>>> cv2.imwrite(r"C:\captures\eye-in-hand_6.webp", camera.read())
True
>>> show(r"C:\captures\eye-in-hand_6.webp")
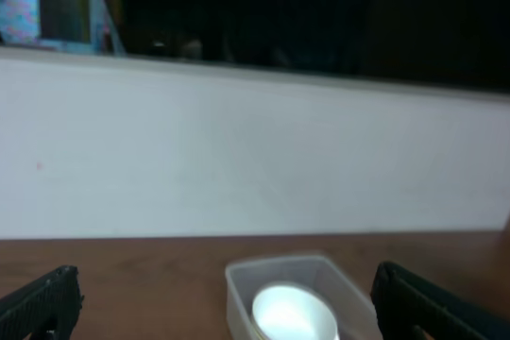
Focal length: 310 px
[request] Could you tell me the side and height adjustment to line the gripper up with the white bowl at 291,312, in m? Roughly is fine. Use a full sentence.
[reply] For a straight-on approach to the white bowl at 291,312, shift the end effector 0.11 m right and 0.33 m down.
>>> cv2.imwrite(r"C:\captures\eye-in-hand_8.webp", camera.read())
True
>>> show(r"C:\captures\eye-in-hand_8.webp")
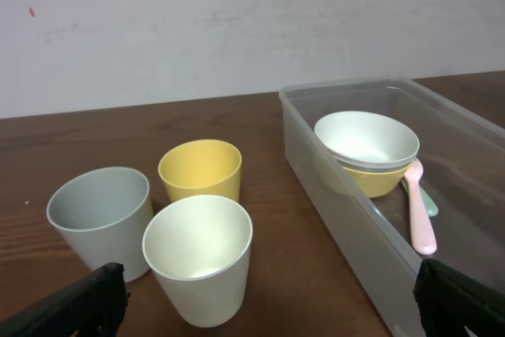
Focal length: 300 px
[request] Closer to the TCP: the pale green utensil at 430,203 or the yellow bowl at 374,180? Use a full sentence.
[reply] Relative to the fingertips, the closer of the pale green utensil at 430,203 and the yellow bowl at 374,180 is the yellow bowl.
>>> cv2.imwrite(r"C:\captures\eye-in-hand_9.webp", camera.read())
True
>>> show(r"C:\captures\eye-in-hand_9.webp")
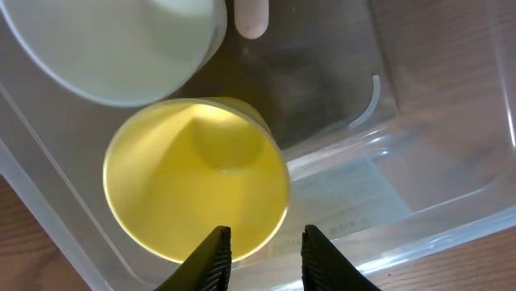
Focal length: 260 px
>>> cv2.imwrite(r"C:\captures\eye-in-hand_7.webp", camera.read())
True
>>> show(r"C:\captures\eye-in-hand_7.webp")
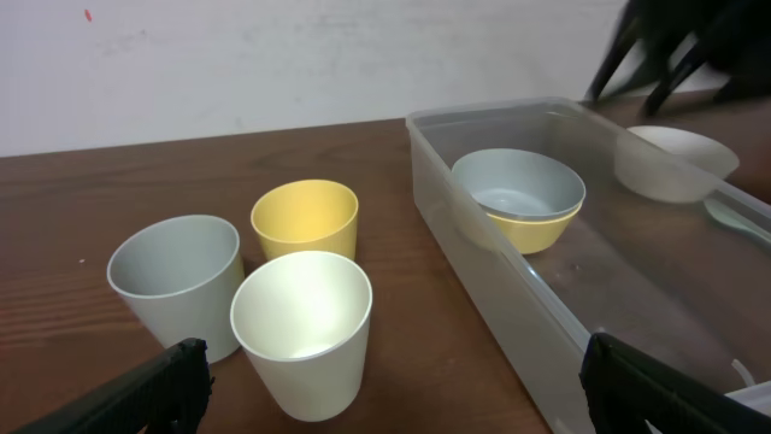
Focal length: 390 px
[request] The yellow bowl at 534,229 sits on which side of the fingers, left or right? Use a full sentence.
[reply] Relative to the end effector, the yellow bowl at 534,229 falls on the right.
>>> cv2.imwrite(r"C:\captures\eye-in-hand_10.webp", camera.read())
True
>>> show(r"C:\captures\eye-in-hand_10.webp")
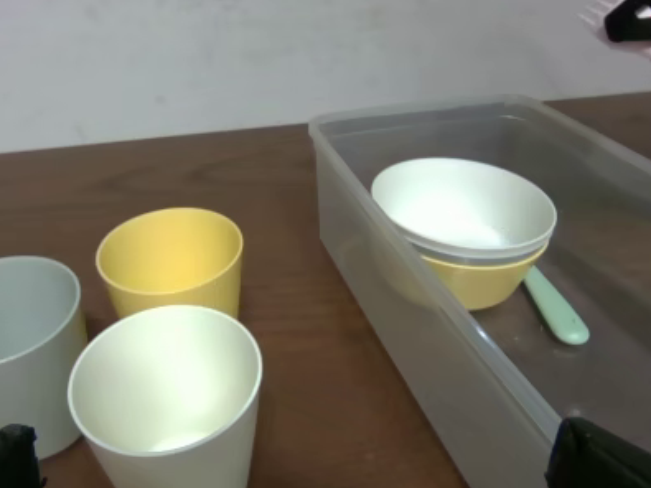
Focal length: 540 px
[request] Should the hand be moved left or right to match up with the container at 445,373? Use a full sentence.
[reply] In this image, the container at 445,373 sits on the gripper's right.
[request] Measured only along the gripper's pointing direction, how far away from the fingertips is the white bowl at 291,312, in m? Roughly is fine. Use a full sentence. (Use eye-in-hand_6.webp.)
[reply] Ignoring sideways offset, the white bowl at 291,312 is ahead of the fingertips along the approach axis by 0.26 m.
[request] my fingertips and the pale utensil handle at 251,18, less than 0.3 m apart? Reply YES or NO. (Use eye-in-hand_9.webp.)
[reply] YES.
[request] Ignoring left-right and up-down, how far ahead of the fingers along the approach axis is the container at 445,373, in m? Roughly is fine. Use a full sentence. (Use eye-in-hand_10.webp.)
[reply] Only counting the approach direction, the container at 445,373 is forward of the fingertip plane by 0.13 m.
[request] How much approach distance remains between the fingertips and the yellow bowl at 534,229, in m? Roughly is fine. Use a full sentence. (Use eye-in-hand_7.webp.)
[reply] For the fingertips to be even with the yellow bowl at 534,229, the arm must advance 0.21 m.
